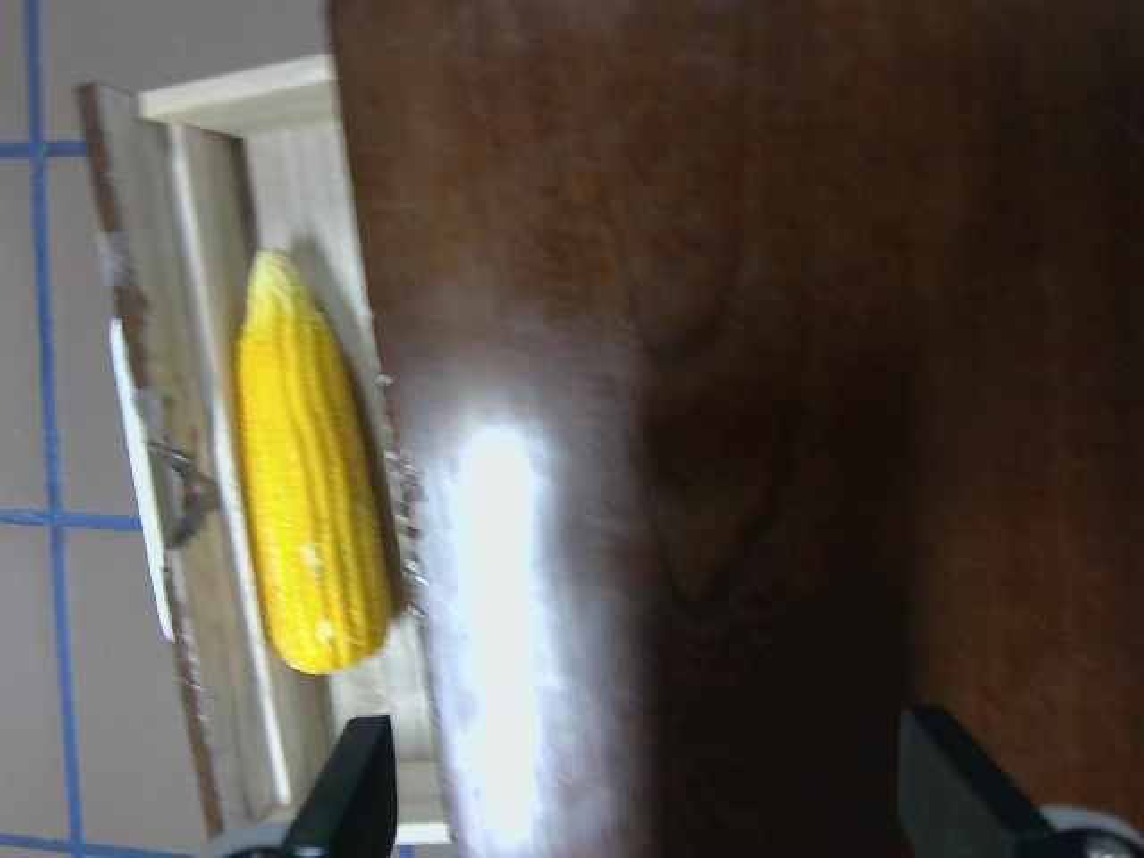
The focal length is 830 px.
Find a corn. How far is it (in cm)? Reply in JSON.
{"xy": [311, 510], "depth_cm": 34.2}
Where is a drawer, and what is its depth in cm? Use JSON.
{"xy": [220, 168], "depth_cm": 36.2}
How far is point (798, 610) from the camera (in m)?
0.277
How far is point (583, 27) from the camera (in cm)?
26.4
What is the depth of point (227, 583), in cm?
35.4
